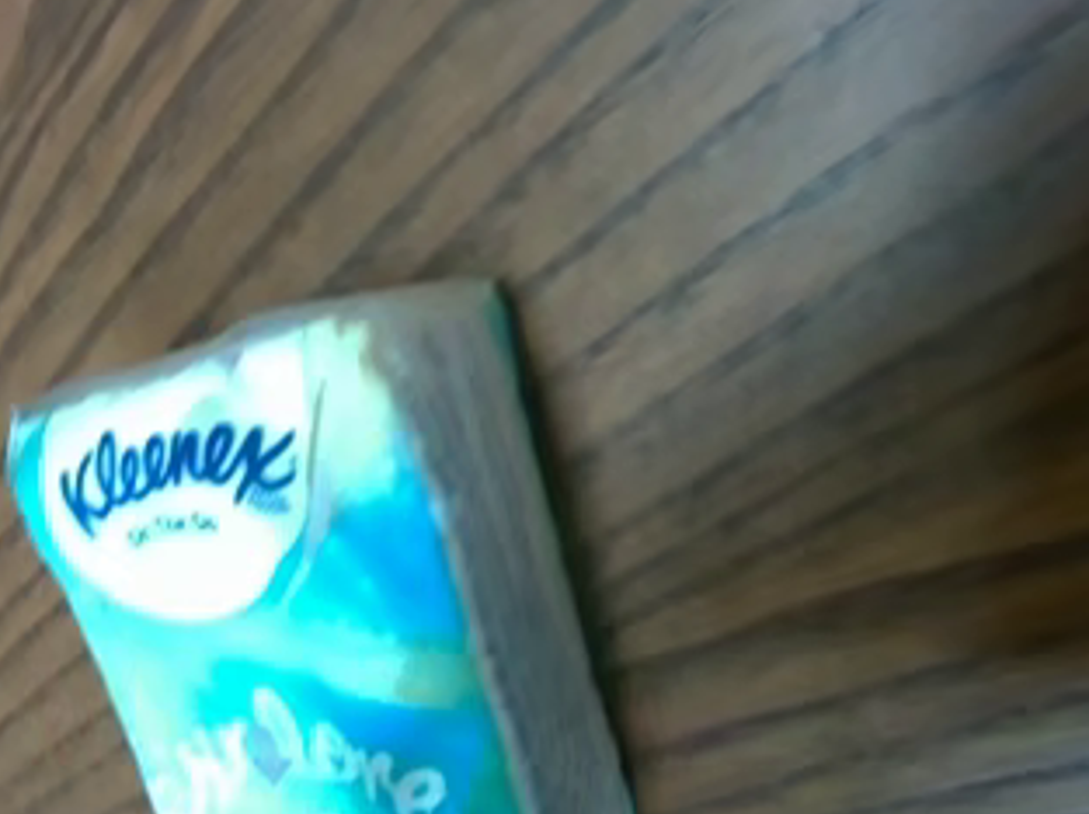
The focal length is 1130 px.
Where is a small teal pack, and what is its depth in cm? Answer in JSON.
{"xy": [280, 495], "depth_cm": 10.2}
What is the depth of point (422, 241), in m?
0.120
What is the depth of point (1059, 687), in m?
0.100
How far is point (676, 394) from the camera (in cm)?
11.1
